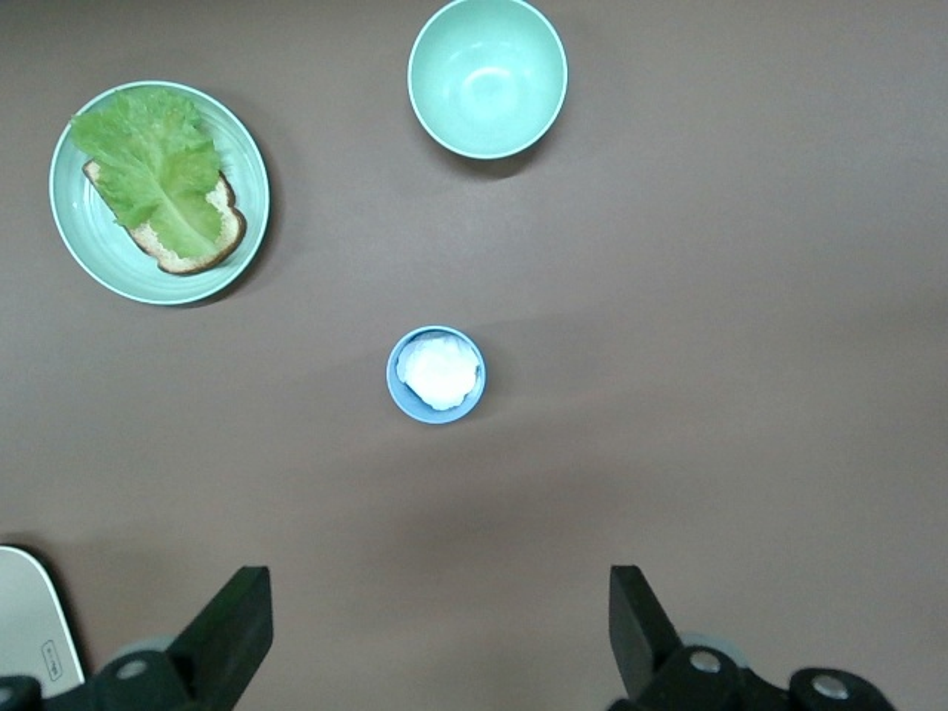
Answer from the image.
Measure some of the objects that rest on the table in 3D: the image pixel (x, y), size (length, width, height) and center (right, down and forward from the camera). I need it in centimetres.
- mint green plate: [85, 222], [20.1, 19.6, 1.7], [-28.9, -15.0, 53.4] cm
- small blue bowl: [402, 394], [8.9, 8.9, 3.1], [-3.6, 1.8, 54.1] cm

